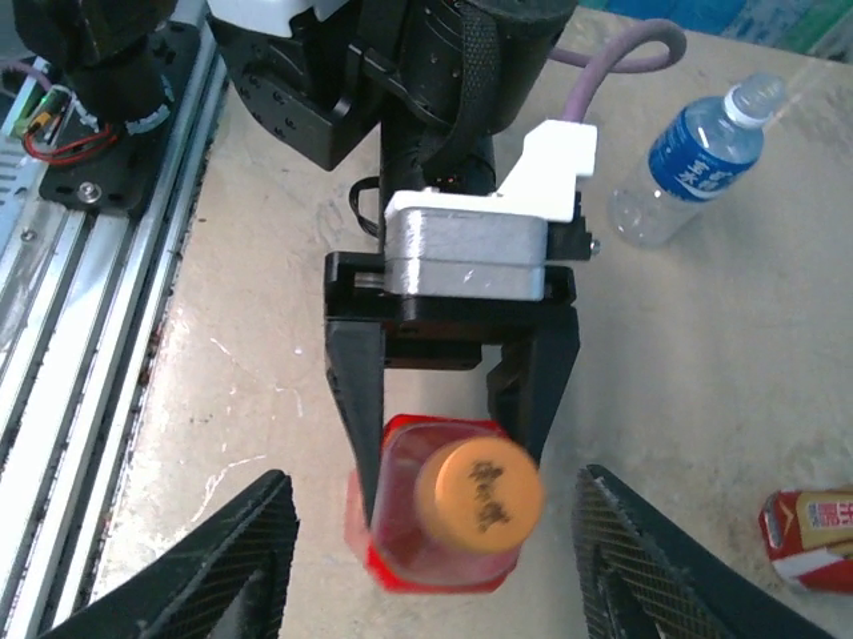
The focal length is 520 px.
Is the cap @ (484, 495) at a distance of less than 7 cm from the tips of the gripper fingers?
yes

What is the distance between the camera and the metal rail @ (80, 306)?
35.2 cm

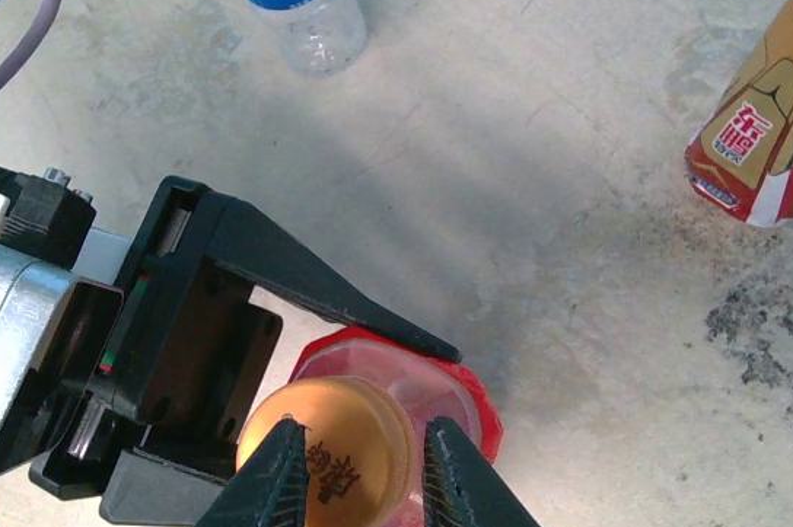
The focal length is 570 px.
What is the distance between the camera and the orange cap @ (330, 462)?
10.3 cm

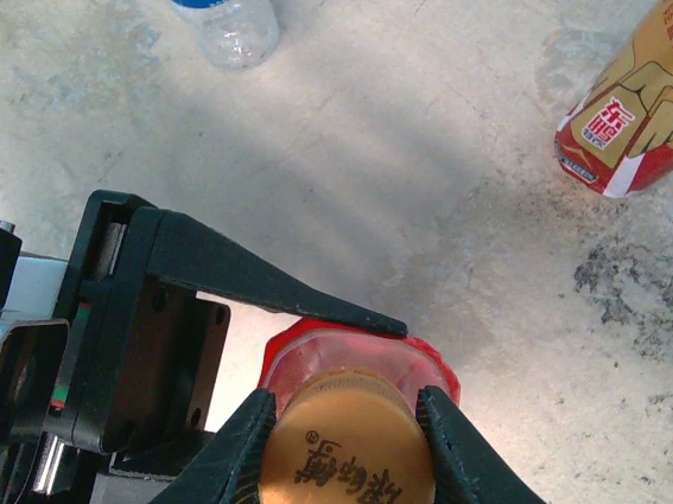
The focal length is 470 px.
What is the distance between the camera and the orange cap @ (342, 487)?
7.9 cm

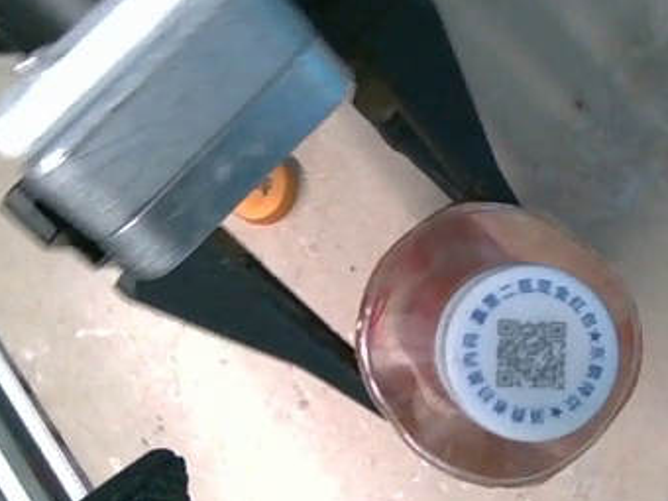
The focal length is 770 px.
What is the distance between the camera and the white cap @ (529, 350)?
12.8 cm

